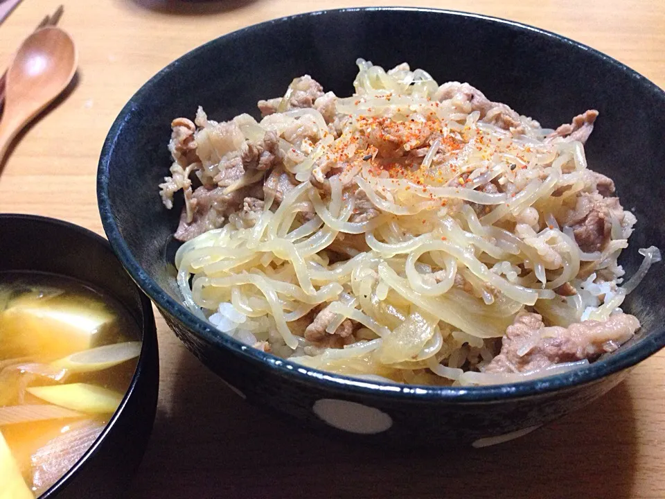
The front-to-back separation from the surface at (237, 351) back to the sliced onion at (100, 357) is 5.2 cm.
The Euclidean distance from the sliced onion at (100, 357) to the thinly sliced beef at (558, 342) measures 14.1 cm.
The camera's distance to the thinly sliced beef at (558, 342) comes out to 23.0 cm.
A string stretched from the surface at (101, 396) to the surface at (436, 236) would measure 11.5 cm.
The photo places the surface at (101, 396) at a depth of 24.4 cm.
